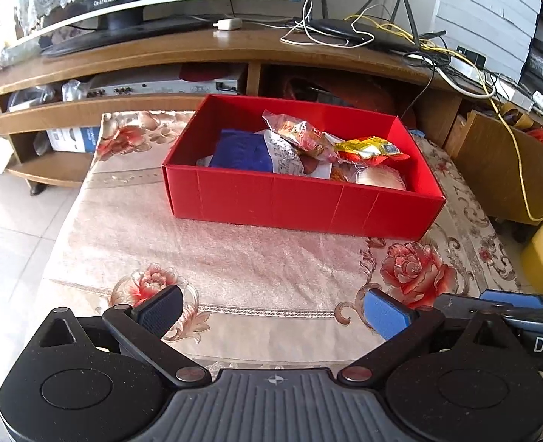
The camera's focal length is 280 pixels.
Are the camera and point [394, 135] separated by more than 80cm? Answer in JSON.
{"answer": false}
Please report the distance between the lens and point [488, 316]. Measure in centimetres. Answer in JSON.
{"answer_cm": 7.6}
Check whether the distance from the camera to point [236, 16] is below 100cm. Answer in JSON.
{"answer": true}
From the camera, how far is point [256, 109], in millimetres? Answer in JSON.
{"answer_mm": 376}
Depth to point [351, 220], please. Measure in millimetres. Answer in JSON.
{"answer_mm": 275}
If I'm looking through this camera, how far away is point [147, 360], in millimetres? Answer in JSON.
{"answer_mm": 65}
